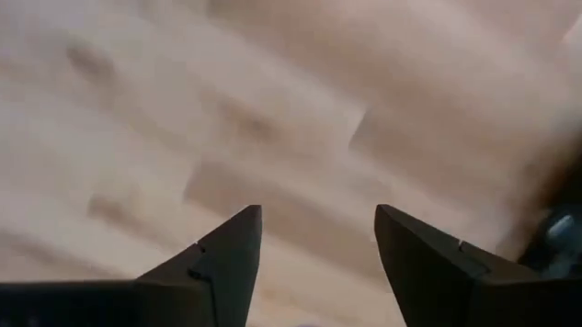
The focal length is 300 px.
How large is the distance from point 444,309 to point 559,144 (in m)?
0.265

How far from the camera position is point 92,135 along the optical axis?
22.5 cm

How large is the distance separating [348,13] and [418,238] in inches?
7.69

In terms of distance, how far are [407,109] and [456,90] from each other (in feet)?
0.136

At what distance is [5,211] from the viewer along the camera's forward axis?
23.7 cm

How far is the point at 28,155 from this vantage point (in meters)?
0.225

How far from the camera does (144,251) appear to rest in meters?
0.248

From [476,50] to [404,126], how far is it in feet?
0.262

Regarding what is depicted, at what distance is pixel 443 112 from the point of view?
0.781 feet

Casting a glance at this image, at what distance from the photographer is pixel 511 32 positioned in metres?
0.228

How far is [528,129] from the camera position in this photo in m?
0.243

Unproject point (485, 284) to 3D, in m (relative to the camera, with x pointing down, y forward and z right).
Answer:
(0.023, 0.055, 0.036)

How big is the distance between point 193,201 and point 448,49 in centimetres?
23.3

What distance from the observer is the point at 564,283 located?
0.132 ft

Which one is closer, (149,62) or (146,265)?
(149,62)

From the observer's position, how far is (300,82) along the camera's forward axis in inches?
9.03

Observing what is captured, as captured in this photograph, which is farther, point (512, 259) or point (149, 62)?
point (512, 259)

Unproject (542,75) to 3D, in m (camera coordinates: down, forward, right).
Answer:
(-0.070, 0.235, 0.201)

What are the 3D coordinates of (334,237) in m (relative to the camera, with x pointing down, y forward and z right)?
(0.063, 0.254, 0.037)

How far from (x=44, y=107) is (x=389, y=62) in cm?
26.0

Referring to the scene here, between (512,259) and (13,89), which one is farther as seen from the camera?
(512,259)
